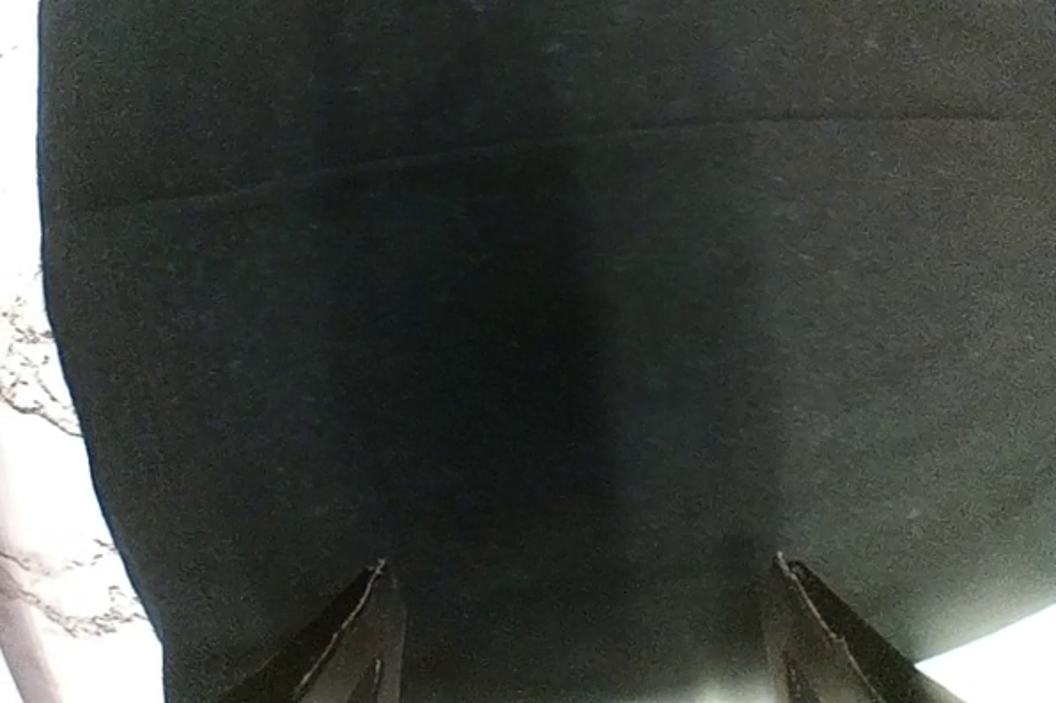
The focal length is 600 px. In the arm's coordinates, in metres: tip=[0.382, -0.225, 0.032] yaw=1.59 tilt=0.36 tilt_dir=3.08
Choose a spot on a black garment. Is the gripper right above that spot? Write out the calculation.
Black garment: pixel (573, 234)
Where the gripper would land: (580, 543)
Error right in the image ≈ -0.001 m
Error up in the image ≈ 0.062 m
Image right, in the arm's axes = (cos(yaw), sin(yaw)) = (cos(1.59), sin(1.59)) = (-0.019, 1.000)
Image up, in the arm's axes = (-sin(yaw), cos(yaw)) = (-1.000, -0.019)
Move = error right · image right + error up · image up = -0.001 · (-0.019, 1.000) + 0.062 · (-1.000, -0.019) = (-0.062, -0.002) m
Goal = tip + move = (0.382, -0.225) + (-0.062, -0.002) = (0.320, -0.227) m
Length of the move = √((-0.062)² + (-0.002)²) = 0.062 m
Lined up (within 0.02 m)? 0.062 ≥ 0.02, so no
